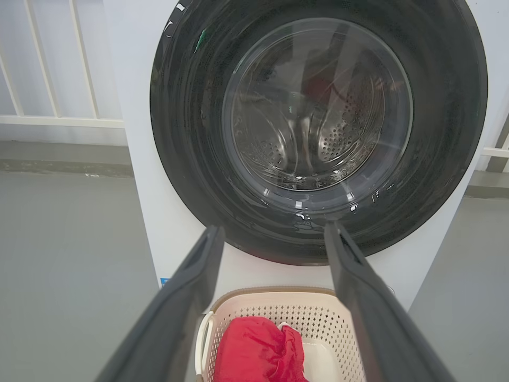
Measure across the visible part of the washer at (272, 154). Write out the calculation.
Physical size ≈ 50.5 cm
Endpoints: (130, 154), (478, 154)
Size in pixels = 478 - 130 = 348 px
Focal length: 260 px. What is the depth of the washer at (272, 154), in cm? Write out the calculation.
Depth = focal length · physical size / size in pixels = 260 · 50.5 / 348 = 37.7 cm
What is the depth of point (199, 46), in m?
0.311
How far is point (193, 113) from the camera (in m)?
0.352
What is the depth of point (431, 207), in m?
0.406
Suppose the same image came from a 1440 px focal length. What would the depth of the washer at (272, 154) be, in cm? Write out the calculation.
Depth = focal length · physical size / size in pixels = 1440 · 50.5 / 348 = 209.0 cm
